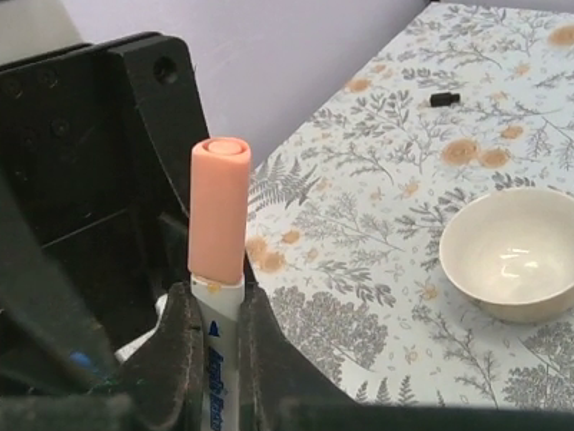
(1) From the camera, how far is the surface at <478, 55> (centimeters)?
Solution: 74.5 centimeters.
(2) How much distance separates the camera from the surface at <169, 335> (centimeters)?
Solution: Depth: 10.6 centimeters.
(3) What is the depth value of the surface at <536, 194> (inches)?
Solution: It's 19.2 inches away.
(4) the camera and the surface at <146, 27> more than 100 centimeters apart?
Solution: No.
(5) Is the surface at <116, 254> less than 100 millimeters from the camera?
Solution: No.
